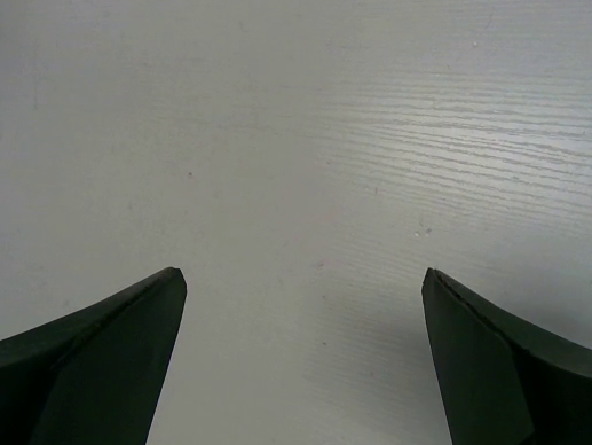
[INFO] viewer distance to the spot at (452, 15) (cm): 25.7
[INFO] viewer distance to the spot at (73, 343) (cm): 8.7
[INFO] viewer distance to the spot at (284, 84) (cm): 31.3
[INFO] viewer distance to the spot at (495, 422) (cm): 8.8
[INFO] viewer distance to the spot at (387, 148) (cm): 27.7
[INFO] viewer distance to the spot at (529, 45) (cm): 23.7
